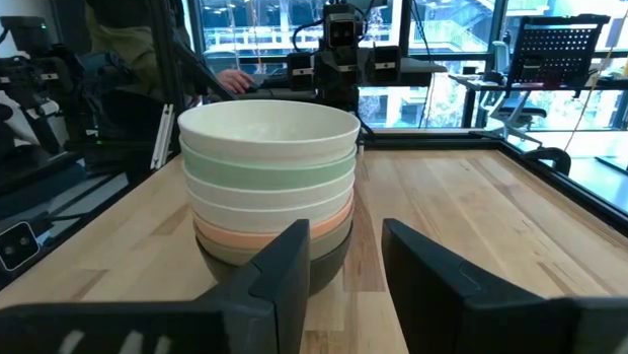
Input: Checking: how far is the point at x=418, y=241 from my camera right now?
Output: 0.3 ft
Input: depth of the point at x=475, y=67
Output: 10.0 ft
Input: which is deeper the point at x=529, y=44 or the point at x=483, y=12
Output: The point at x=483, y=12
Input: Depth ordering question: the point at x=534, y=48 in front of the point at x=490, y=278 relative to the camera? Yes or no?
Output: No
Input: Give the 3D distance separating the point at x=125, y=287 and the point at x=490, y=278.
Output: 1.3 ft
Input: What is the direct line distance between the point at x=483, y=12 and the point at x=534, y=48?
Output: 4.7 ft
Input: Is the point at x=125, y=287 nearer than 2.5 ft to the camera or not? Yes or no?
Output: Yes
